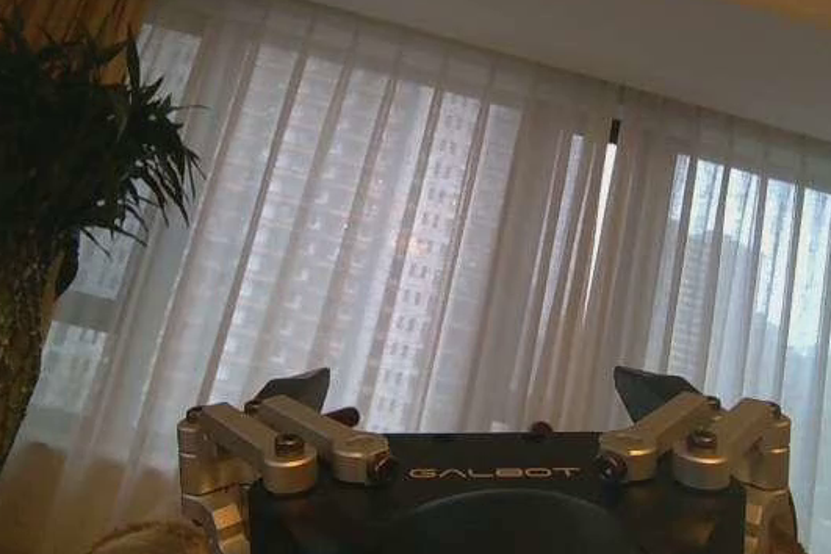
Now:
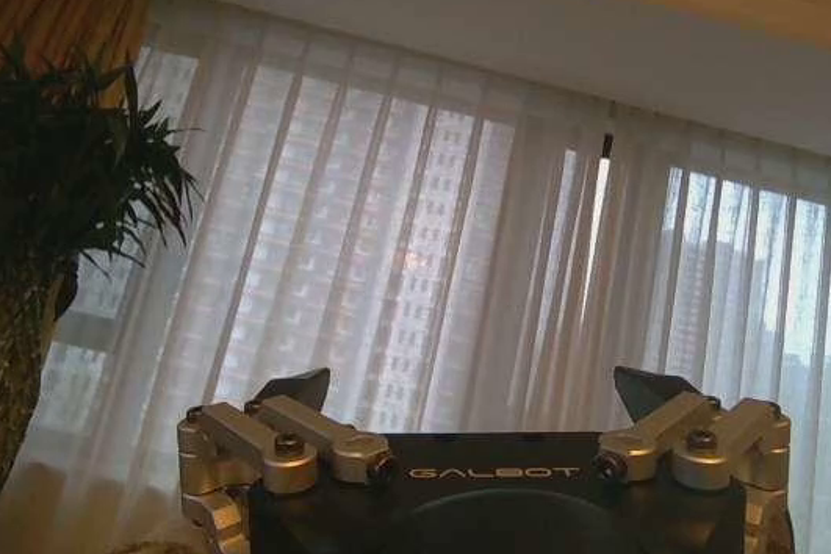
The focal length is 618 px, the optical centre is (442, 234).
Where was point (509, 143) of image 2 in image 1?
[515, 128]
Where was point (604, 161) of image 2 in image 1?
[611, 148]
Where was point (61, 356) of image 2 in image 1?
[62, 335]
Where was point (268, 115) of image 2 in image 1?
[270, 98]
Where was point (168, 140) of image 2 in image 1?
[170, 117]
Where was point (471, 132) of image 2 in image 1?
[477, 116]
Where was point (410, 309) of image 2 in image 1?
[411, 295]
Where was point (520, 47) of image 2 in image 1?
[529, 28]
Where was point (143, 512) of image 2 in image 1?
[144, 490]
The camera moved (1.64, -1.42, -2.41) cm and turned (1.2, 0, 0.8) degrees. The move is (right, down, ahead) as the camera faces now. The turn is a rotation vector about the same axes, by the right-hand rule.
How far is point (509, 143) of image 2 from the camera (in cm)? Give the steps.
Match in image 1: (515, 128)
Lens distortion: small
With the camera's turn undone = (515, 128) rotated by (-1.2, 0, -0.8) degrees = (513, 140)
Shift in x = 513 - 509 = 4 px, too small to triangulate
Depth by eye ≈ 255.4 cm
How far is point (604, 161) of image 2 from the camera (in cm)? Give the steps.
Match in image 1: (611, 148)
Lens distortion: small
With the camera's turn undone = (611, 148) rotated by (-1.2, 0, -0.8) degrees = (609, 159)
Shift in x = 609 - 604 = 5 px, too small to triangulate
Depth by eye ≈ 261.2 cm
